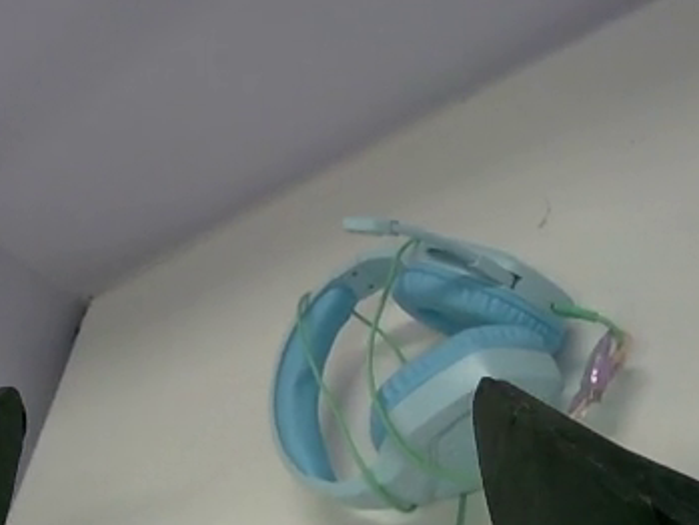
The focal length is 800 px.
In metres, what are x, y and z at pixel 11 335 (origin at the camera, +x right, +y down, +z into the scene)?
(-0.442, 0.095, 0.994)

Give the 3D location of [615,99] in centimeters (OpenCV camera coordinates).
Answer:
(19.8, -12.2, 62.0)

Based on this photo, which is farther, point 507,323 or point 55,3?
point 55,3

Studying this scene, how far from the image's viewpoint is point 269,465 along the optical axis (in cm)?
61.6

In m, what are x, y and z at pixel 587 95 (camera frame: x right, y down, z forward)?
(0.184, -0.130, 0.644)

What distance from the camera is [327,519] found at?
1.789 feet

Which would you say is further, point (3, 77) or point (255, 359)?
point (3, 77)

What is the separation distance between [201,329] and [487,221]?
1.084 ft

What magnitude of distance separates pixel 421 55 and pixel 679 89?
23.4 centimetres

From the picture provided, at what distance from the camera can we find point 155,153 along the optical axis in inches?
33.62

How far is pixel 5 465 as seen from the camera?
132 mm

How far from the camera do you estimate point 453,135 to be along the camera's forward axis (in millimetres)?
726

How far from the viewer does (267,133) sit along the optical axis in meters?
0.819

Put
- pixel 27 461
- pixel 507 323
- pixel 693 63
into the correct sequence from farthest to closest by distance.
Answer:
pixel 27 461 > pixel 693 63 > pixel 507 323

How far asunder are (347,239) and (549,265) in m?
0.224

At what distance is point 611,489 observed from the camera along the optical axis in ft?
0.311

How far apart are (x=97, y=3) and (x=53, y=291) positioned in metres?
0.479

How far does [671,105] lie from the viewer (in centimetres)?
57.9

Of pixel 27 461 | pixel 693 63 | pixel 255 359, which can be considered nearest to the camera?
pixel 693 63

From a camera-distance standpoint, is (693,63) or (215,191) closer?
(693,63)

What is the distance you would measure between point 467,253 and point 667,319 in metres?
0.120

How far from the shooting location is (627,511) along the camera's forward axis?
0.089 m

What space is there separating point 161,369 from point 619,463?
748mm
